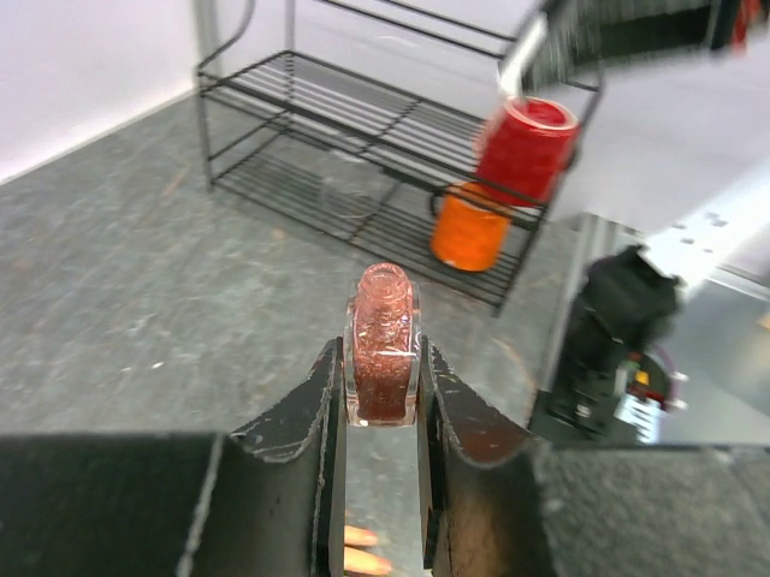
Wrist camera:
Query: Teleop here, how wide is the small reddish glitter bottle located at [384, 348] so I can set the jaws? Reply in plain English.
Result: Close to 1.9 cm.
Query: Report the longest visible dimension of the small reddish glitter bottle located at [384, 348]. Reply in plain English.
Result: I make the small reddish glitter bottle located at [384, 348] about 4.6 cm.
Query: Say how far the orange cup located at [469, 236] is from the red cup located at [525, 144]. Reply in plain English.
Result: 14.3 cm
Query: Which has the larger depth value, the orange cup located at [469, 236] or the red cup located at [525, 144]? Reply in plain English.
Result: The orange cup is further.
